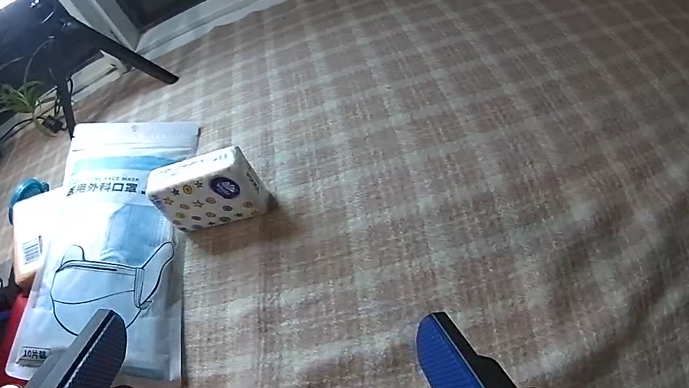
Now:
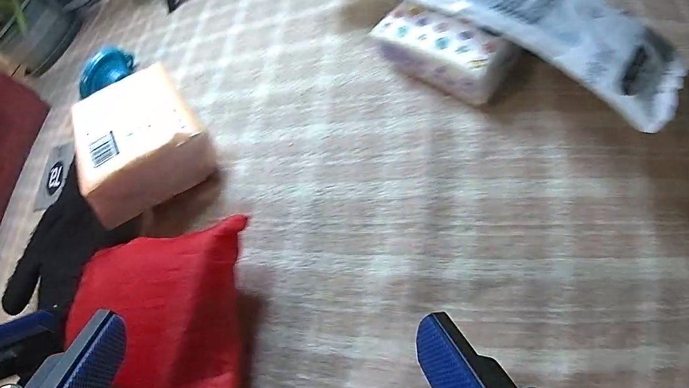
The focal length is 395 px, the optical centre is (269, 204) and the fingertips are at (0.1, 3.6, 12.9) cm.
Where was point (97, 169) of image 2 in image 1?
[27, 264]
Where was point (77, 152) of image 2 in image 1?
[15, 254]
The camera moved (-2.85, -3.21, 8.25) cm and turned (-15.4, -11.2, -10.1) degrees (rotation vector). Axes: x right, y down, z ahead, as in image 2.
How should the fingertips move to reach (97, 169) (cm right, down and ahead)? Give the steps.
Same point in image 1: (27, 264)
Lens distortion: too large to triangulate
Depth by eye ≈ 22.6 cm
Right of the camera ≈ -10.6 cm
Down from the camera ≈ -2.2 cm
Offset = (right, down, depth) − fingertips = (-10.6, -2.2, 22.6) − (0.1, 3.6, 12.9) = (-10.7, -5.8, 9.7) cm
Is that point where the fingertips would close? no
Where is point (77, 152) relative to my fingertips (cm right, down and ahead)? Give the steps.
Same point in image 1: (15, 254)
Lens distortion: too large to triangulate
Depth by eye ≈ 24.3 cm
Right of the camera ≈ -13.0 cm
Down from the camera ≈ -3.5 cm
Offset = (right, down, depth) − fingertips = (-13.0, -3.5, 24.3) − (0.1, 3.6, 12.9) = (-13.1, -7.1, 11.4) cm
Is that point where the fingertips would close? no
